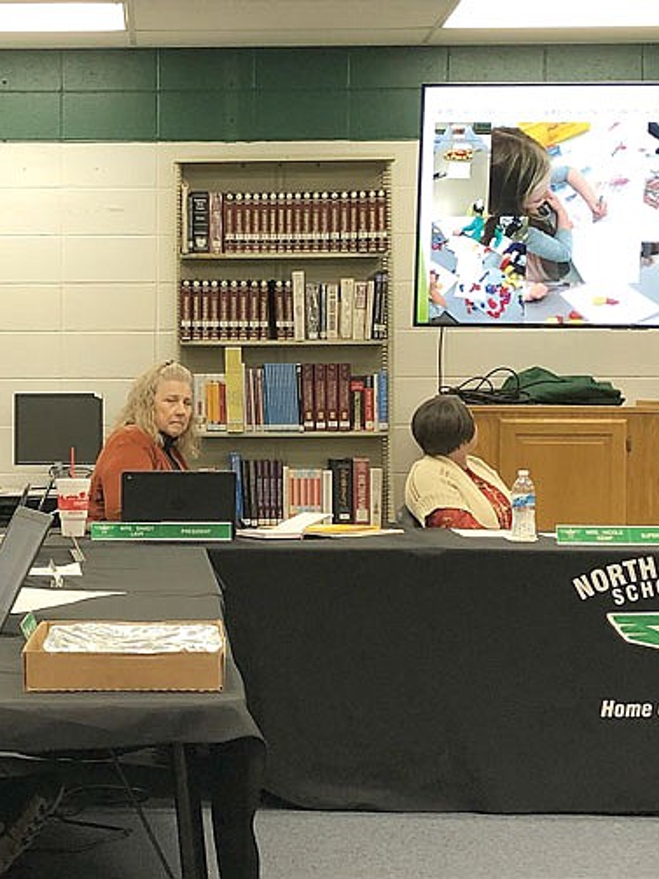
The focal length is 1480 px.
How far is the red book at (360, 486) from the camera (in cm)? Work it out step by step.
Edge pixels: (360, 457), (362, 523)
True size ≈ 29.8 cm
Size in the image = √((362 - 360)² + (523 - 457)²) = 66 px
Distance from the camera = focal length × true size / size in the image = 1480 × 29.8 / 66 = 668.2 cm
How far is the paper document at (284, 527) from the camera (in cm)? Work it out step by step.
Edge pixels: (240, 537), (328, 513)
True size ≈ 27.2 cm
Size in the image = √((328 - 240)² + (537 - 513)²) = 91 px
Distance from the camera = focal length × true size / size in the image = 1480 × 27.2 / 91 = 442.4 cm
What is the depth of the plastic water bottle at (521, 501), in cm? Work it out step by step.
Edge pixels: (525, 469), (523, 542)
True size ≈ 20.9 cm
Size in the image = √((525 - 523)² + (542 - 469)²) = 73 px
Distance from the camera = focal length × true size / size in the image = 1480 × 20.9 / 73 = 423.7 cm
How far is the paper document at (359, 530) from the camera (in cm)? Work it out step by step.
Edge pixels: (304, 531), (404, 530)
True size ≈ 30.2 cm
Size in the image = √((404 - 304)² + (531 - 530)²) = 100 px
Distance from the camera = focal length × true size / size in the image = 1480 × 30.2 / 100 = 447.0 cm
